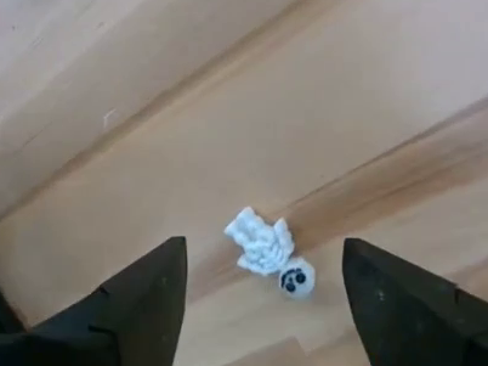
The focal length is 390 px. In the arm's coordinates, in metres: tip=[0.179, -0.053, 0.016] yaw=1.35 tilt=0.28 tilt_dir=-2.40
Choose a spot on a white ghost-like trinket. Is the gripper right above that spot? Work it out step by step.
White ghost-like trinket: pixel (256, 237)
Spot straight below the gripper: (279, 224)
Offset right in the picture ~ -0.008 m
Offset up in the picture ~ -0.006 m
Picture right, in the arm's axes = (cos(yaw), sin(yaw)) = (cos(1.35), sin(1.35)) = (0.219, 0.976)
Picture up, in the arm's axes = (-sin(yaw), cos(yaw)) = (-0.976, 0.219)
Move = offset right * picture right + offset up * picture up = -0.008 * (0.219, 0.976) + (-0.006) * (-0.976, 0.219) = (0.004, -0.009) m
Goal = tip + move = (0.179, -0.053) + (0.004, -0.009) = (0.183, -0.062) m
Distance to move = sqrt(0.004**2 + (-0.009)**2) = 0.010 m
Lined up (within 0.02 m)? 0.010 < 0.02, so yes
